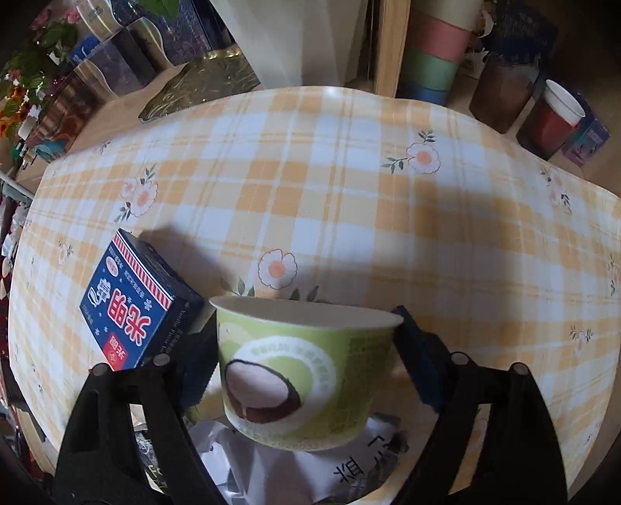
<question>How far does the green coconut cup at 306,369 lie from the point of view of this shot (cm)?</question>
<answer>Somewhere near 6.6 cm.</answer>
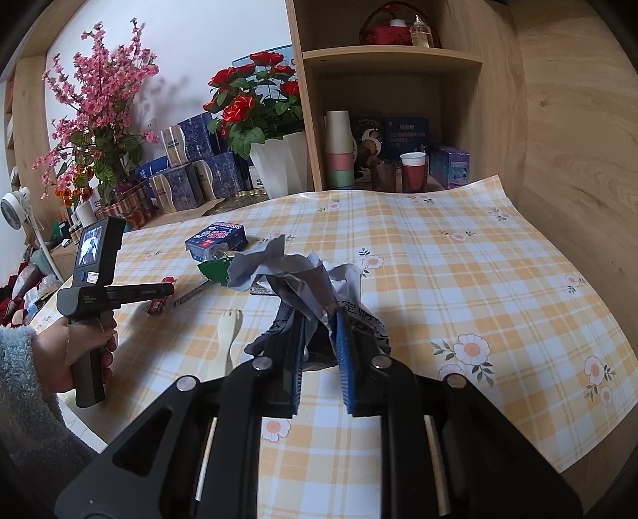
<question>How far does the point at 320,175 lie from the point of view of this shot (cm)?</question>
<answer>Somewhere near 54.2 cm.</answer>
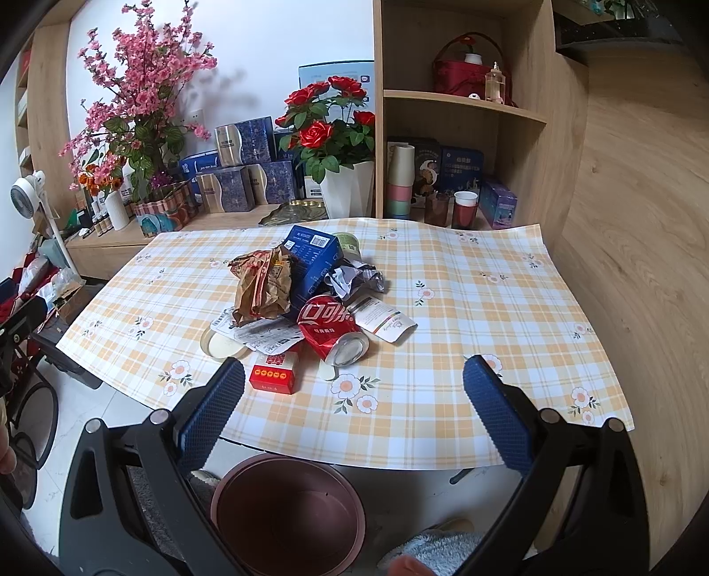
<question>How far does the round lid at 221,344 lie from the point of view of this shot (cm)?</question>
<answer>Somewhere near 40.2 cm.</answer>
